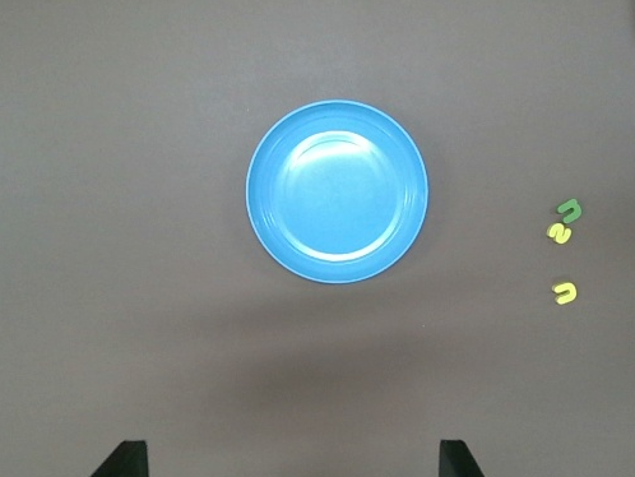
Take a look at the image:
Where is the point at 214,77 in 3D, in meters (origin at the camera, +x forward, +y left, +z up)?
(0.549, 0.111, 0.175)

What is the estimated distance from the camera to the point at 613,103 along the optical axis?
55.1cm

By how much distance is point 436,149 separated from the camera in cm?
55.7

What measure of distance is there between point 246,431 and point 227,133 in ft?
1.168

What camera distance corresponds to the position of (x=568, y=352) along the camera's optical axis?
1.916 feet

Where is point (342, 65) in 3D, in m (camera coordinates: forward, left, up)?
(0.547, -0.027, 0.188)

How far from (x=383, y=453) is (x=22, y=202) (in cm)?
51.8

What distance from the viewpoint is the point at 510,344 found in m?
0.583

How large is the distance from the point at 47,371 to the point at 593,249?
0.664 meters

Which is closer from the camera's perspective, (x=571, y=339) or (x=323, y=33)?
(x=323, y=33)

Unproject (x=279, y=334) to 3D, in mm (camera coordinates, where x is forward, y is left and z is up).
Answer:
(582, 44, -114)

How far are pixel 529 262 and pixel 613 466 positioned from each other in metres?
0.292

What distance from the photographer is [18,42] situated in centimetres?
54.5

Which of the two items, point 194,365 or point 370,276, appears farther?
point 194,365

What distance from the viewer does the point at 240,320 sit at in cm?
58.0

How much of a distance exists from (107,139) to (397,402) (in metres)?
0.453

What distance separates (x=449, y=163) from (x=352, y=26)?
0.600 feet

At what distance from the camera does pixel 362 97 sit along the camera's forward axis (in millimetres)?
551

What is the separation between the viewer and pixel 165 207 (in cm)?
56.5

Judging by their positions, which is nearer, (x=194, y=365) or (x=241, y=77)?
(x=241, y=77)

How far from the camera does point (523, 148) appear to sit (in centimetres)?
55.7
